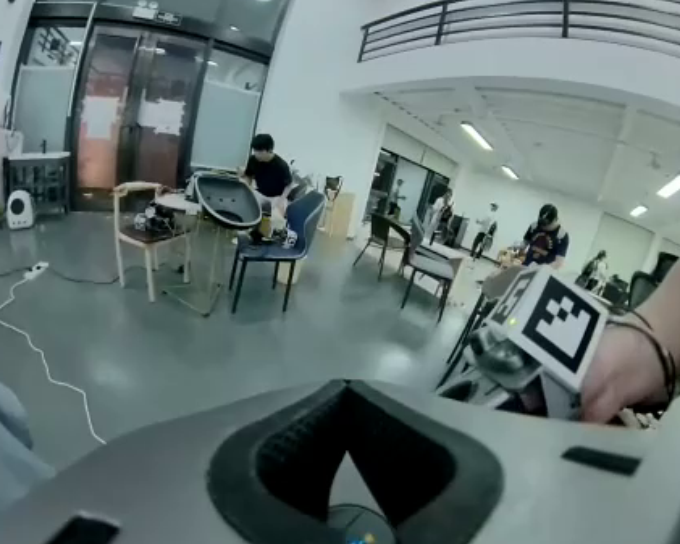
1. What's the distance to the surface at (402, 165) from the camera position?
roughly 181.1 inches
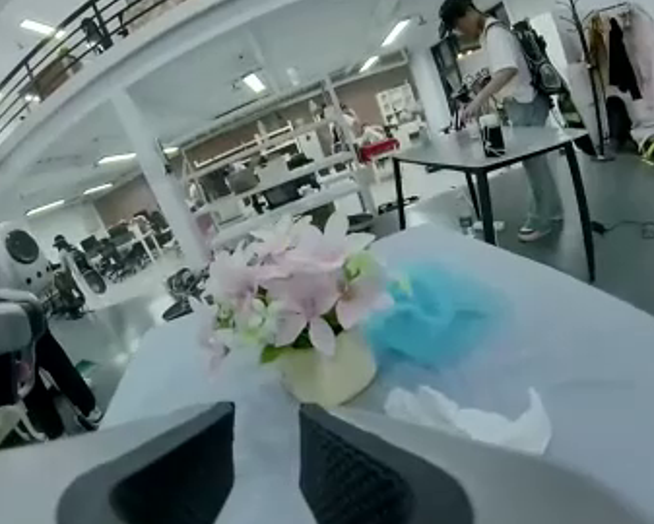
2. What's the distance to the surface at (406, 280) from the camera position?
roughly 15.0 inches
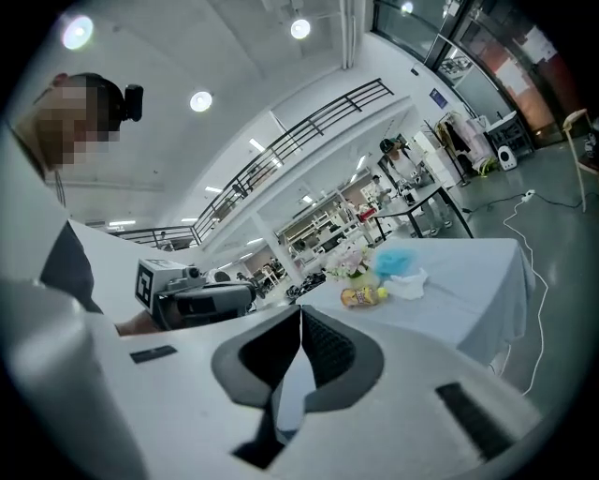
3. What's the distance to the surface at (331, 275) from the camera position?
roughly 20.0 inches
